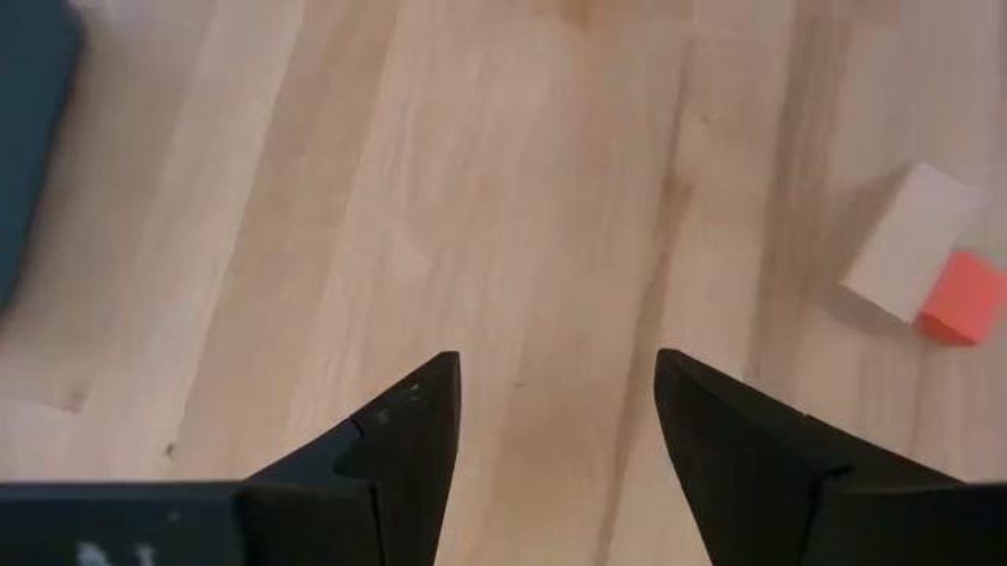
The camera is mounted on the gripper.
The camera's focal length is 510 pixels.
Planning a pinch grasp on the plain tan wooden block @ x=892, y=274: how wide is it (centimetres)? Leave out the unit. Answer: 2.7
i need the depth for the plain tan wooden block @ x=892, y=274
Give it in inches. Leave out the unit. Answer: 7.3
